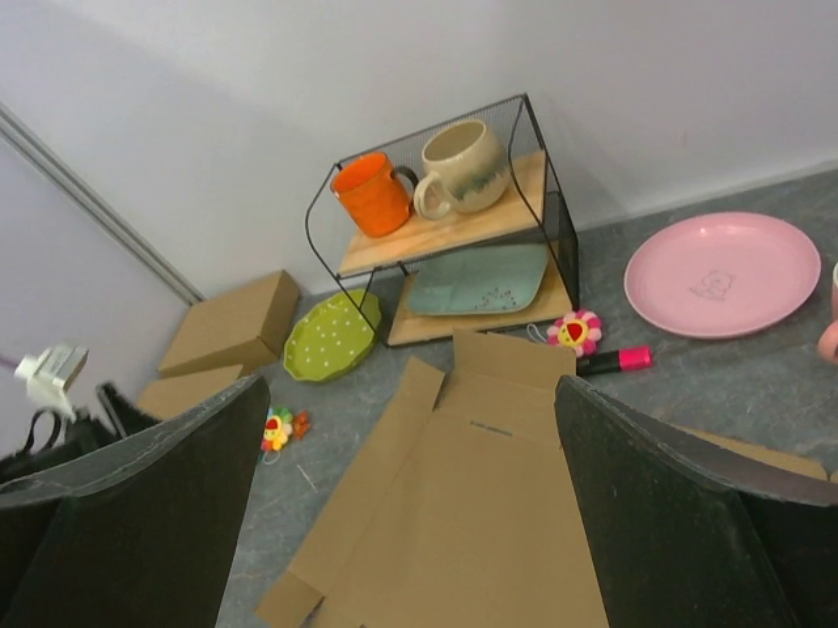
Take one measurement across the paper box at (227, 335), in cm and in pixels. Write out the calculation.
Actual span ≈ 28.6 cm
Edge pixels: (159, 363), (293, 309)
Span in the image = √((293 - 159)² + (363 - 309)²) = 144 px
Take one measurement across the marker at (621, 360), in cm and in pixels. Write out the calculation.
Actual span ≈ 8.1 cm
Edge pixels: (577, 367), (650, 356)
Span in the image = √((650 - 577)² + (367 - 356)²) = 74 px
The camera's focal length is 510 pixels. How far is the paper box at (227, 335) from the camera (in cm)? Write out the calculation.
Distance from the camera = focal length · actual span / span in the image = 510 · 28.6 / 144 = 101.3 cm
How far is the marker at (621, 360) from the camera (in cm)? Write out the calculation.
Distance from the camera = focal length · actual span / span in the image = 510 · 8.1 / 74 = 55.8 cm
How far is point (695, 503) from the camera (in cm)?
7.6
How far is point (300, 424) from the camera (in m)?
0.775
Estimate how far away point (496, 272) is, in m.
0.767
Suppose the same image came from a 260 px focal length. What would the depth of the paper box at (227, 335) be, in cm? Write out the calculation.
Distance from the camera = focal length · actual span / span in the image = 260 · 28.6 / 144 = 51.6 cm
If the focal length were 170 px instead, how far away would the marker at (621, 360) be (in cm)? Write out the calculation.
Distance from the camera = focal length · actual span / span in the image = 170 · 8.1 / 74 = 18.6 cm
